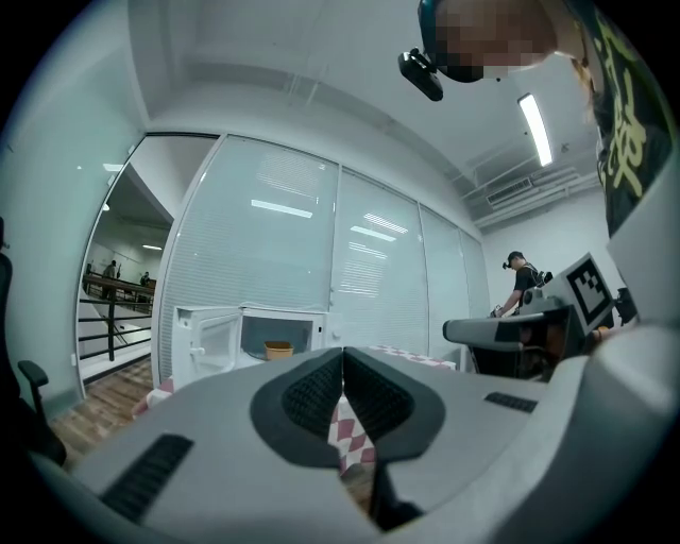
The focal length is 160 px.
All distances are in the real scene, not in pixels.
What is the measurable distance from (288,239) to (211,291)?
0.585 meters

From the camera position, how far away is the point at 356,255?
4.167 ft

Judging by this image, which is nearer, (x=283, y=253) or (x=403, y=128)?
(x=283, y=253)

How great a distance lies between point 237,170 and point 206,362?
1.294m

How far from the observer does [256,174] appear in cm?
103.2

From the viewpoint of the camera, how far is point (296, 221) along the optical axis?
1.106 meters

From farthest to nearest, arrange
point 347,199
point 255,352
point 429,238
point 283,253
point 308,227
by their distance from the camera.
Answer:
point 429,238 > point 347,199 > point 308,227 > point 283,253 > point 255,352

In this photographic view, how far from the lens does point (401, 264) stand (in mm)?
1483

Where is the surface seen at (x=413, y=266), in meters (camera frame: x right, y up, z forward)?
(0.748, 0.056, 1.562)

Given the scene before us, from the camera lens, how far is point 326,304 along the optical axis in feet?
3.552

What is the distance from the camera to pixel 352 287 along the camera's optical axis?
119.7 cm

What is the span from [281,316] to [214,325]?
0.992 feet

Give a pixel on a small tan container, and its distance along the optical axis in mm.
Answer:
[279,350], 568 mm

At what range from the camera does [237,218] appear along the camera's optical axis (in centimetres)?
92.7

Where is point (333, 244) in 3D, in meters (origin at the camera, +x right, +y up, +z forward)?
(-0.060, 0.202, 1.198)

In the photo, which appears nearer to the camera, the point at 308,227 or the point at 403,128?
the point at 308,227

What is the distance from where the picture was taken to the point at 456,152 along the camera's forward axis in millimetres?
1950

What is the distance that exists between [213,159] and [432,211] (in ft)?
8.335
